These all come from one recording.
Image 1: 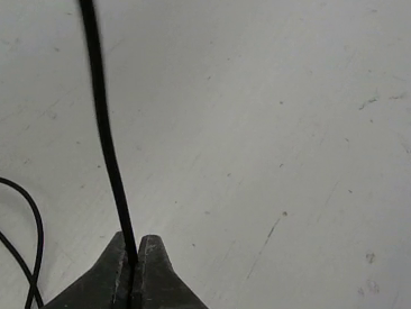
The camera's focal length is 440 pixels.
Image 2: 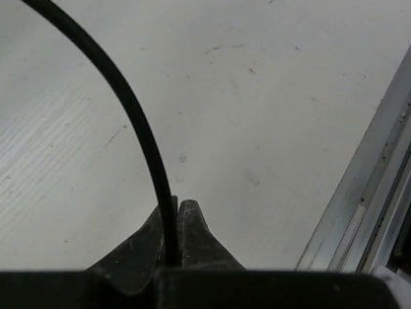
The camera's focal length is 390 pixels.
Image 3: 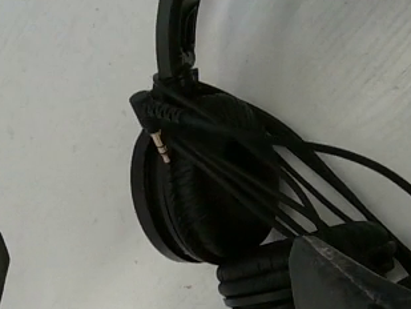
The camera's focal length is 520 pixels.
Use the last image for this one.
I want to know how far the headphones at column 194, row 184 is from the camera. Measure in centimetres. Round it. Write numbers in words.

Twenty centimetres

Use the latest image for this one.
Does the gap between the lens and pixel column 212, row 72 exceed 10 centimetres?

Yes

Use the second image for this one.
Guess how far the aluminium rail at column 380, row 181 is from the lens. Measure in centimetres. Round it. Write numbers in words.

Thirty-two centimetres

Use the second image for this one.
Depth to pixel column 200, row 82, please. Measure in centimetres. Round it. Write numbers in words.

Thirty-one centimetres

